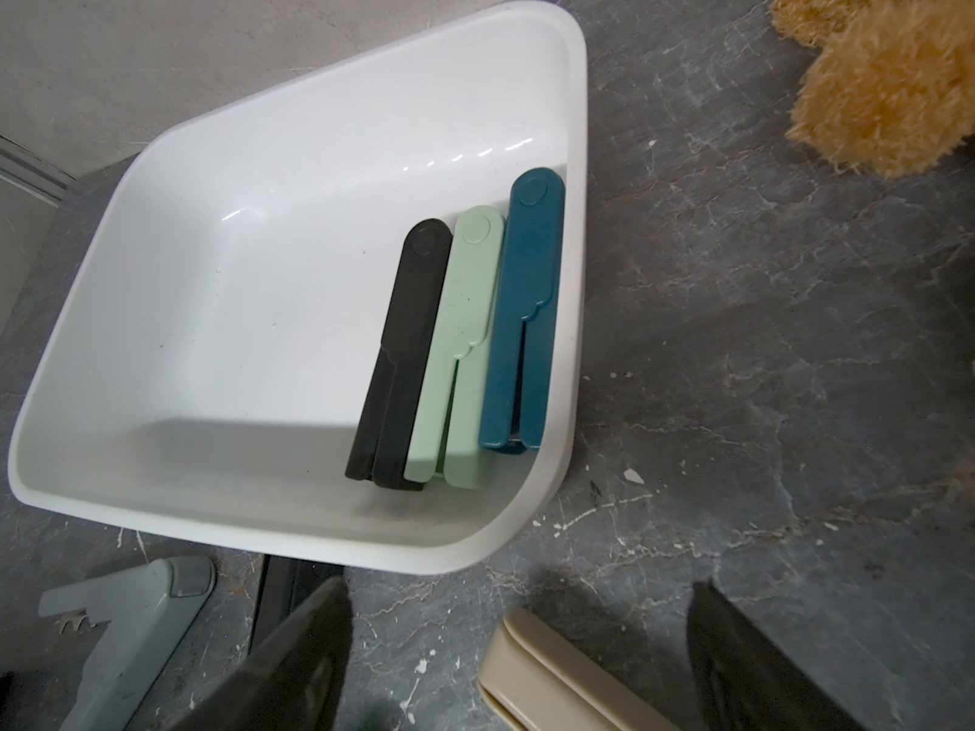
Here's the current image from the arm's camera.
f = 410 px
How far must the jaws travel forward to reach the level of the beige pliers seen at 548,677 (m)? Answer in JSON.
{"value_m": 0.024}
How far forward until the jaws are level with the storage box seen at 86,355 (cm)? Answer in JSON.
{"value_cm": 18.1}
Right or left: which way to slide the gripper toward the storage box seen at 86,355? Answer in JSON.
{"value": "left"}
